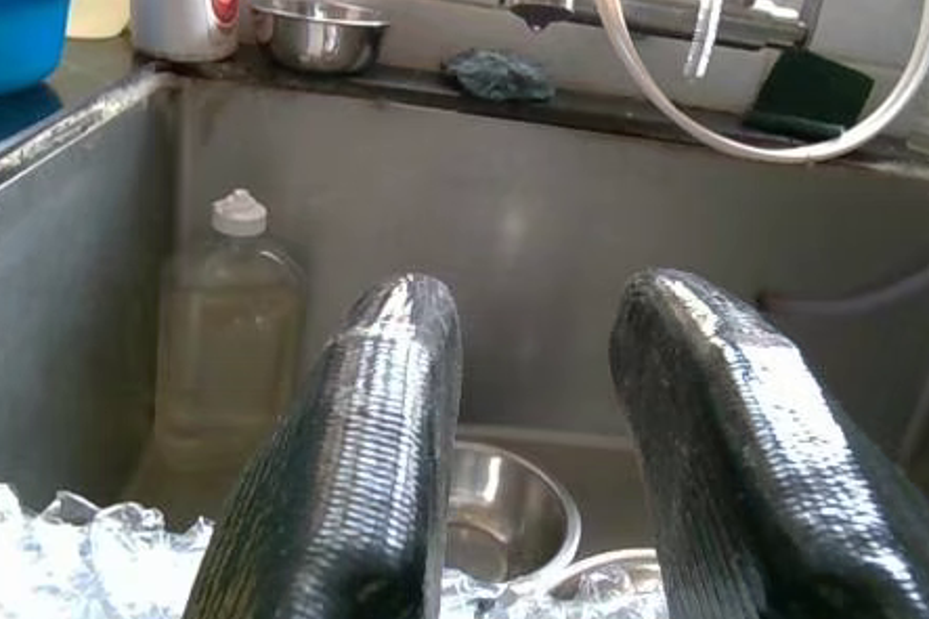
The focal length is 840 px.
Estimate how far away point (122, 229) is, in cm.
41.8
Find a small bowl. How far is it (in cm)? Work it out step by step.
Position in the image: (309, 36)
Opposite edges: (256, 31), (380, 42)
Apparent span = √((380 − 256)² + (42 − 31)²) = 124 px
Actual span ≈ 7.3 cm
Distance from the camera = focal length × actual span / apparent span = 840 × 7.3 / 124 = 49.5 cm
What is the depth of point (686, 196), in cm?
52.7
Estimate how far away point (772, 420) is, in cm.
6.4
